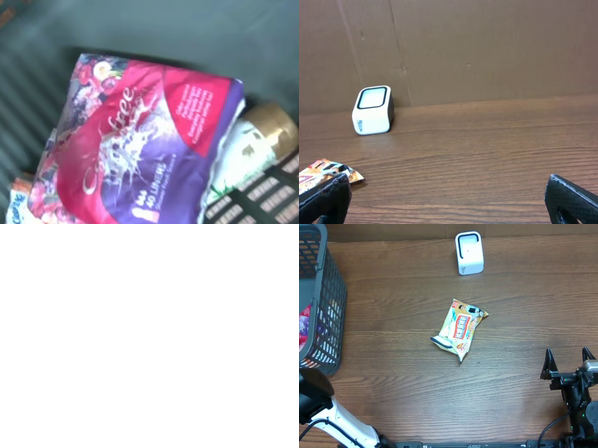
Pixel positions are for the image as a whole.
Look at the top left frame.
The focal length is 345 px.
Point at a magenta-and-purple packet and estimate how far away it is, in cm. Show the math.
Location: (137, 157)
Edges: (59, 123), (210, 173)
Span in pixels = sqrt((210 - 59)^2 + (173 - 123)^2) = 159 px
True span ≈ 11.5 cm
Distance from the camera = focal length * true span / span in pixels = 345 * 11.5 / 159 = 25.0 cm
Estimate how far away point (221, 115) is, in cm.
23.3
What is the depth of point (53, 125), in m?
0.311
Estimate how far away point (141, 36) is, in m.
0.307
